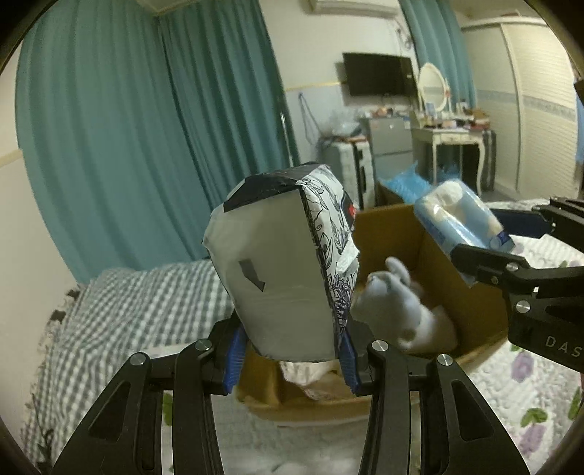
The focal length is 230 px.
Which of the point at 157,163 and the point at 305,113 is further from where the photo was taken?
the point at 305,113

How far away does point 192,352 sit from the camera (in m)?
0.07

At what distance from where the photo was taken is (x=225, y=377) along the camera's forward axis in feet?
0.20

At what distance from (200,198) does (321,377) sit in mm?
1864

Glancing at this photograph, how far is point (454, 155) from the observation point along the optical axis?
1818mm

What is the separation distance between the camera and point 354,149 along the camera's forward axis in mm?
1484

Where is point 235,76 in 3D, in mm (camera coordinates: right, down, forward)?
(-464, -1447, 1478)

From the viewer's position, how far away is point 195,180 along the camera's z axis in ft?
5.70

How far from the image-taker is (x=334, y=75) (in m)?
1.51

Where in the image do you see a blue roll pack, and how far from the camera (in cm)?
[462, 223], 11.9 cm

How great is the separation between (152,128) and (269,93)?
3.437 ft

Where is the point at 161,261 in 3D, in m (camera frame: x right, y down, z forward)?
(-0.690, 0.080, 1.065)

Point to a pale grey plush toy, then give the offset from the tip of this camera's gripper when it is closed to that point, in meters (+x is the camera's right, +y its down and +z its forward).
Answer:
[398,303], offset (0.097, 0.017, 0.051)

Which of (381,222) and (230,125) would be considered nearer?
(381,222)

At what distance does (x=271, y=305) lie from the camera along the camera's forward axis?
81 millimetres

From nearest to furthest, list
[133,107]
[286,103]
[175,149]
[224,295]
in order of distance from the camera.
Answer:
[224,295] < [133,107] < [175,149] < [286,103]

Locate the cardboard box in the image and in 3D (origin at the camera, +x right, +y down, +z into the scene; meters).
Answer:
(471, 311), at (0.183, 0.066, 0.166)

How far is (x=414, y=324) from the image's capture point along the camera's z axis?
179mm

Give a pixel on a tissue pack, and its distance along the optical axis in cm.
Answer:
(281, 263), 7.3 cm

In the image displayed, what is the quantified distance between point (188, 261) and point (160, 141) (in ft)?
2.74

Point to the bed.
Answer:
(526, 395)

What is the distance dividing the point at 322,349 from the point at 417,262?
0.25 meters
